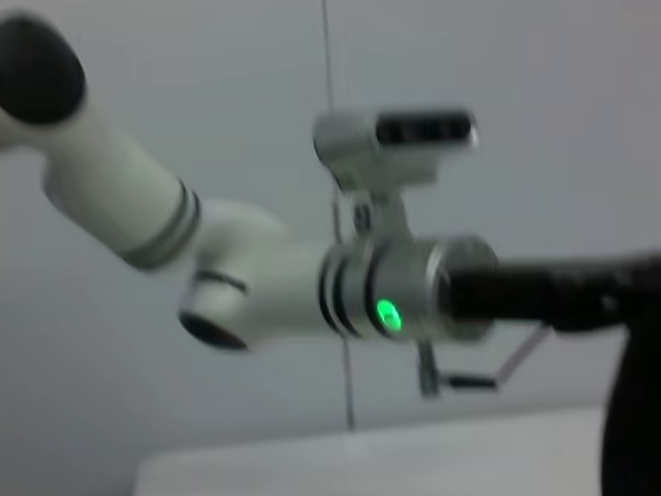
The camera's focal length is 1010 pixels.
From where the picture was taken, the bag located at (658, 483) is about 36 centimeters away.
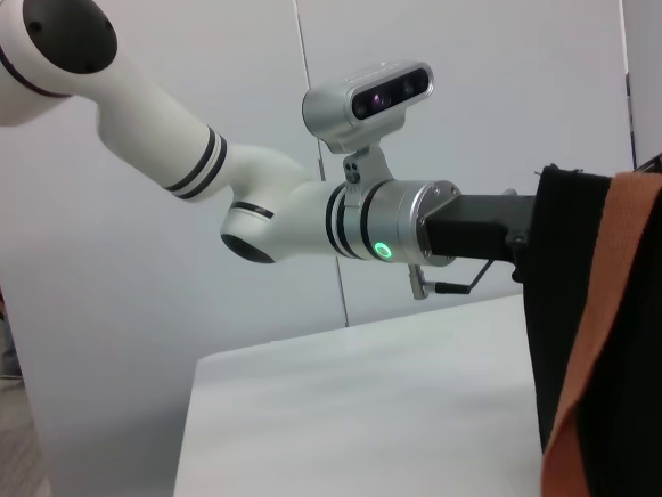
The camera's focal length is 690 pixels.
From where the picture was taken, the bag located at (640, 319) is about 28 centimeters away.
